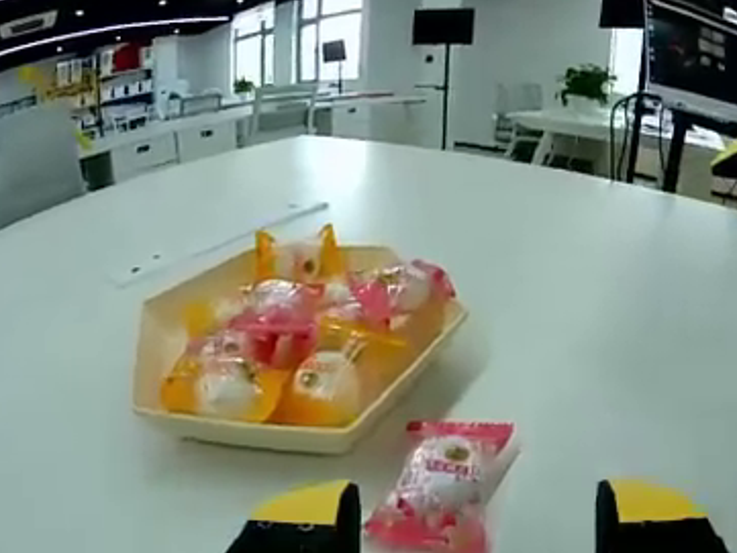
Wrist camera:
Determine whether the white tabletop at pixel [627, 329] is positioned at a distance of less than 50 cm from the camera. (yes/no)
Yes.
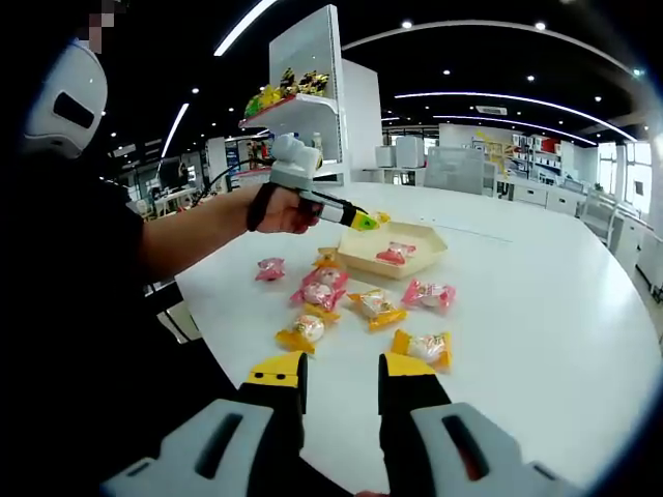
Determine whether the spot at pixel [264, 273] is positioned at a distance of less than 70 cm from the camera. (yes/no)
Yes.
